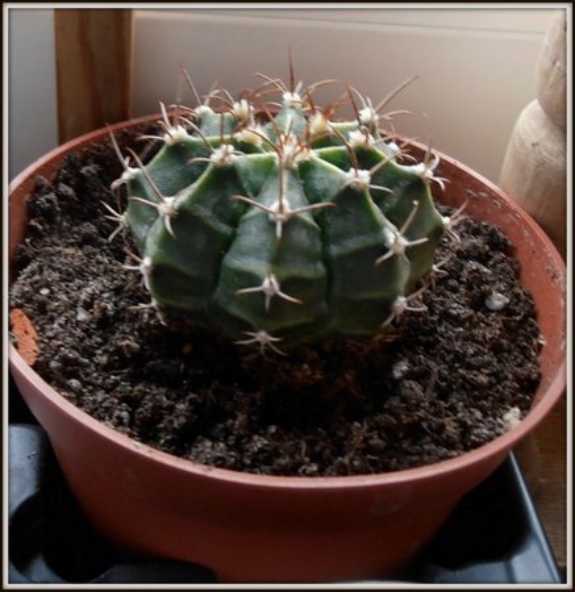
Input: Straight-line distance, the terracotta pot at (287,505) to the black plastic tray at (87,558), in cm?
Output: ~6.8cm.
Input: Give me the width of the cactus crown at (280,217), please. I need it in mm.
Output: ~67mm.
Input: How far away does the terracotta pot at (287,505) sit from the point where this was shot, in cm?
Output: ~25.8cm.
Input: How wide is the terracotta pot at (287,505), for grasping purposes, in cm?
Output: ~10.5cm.
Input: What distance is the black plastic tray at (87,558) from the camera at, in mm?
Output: ~303mm.
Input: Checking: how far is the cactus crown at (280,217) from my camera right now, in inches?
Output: ~10.0in.
